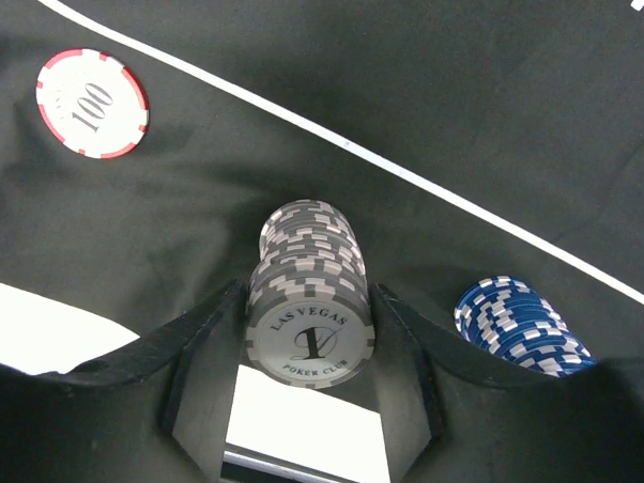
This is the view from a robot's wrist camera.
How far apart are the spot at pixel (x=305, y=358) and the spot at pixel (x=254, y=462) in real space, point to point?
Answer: Looks like 17.4 centimeters.
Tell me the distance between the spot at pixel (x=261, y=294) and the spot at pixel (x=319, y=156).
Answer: My estimate is 6.8 centimeters.
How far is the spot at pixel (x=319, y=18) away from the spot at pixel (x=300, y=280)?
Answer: Estimated: 9.3 centimeters.
